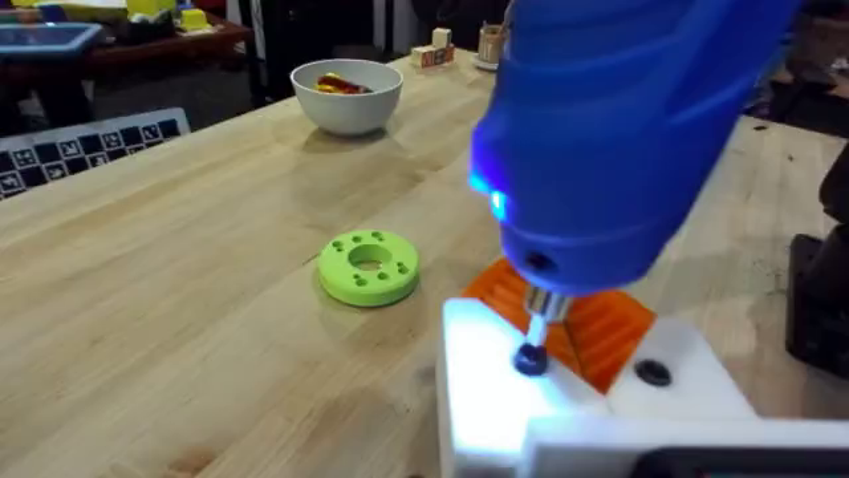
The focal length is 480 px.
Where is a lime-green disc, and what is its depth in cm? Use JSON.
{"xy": [369, 258], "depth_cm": 44.2}
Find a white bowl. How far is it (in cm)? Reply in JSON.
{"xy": [349, 114], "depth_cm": 61.7}
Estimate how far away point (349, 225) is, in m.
0.50
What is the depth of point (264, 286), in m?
0.42
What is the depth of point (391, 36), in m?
2.55
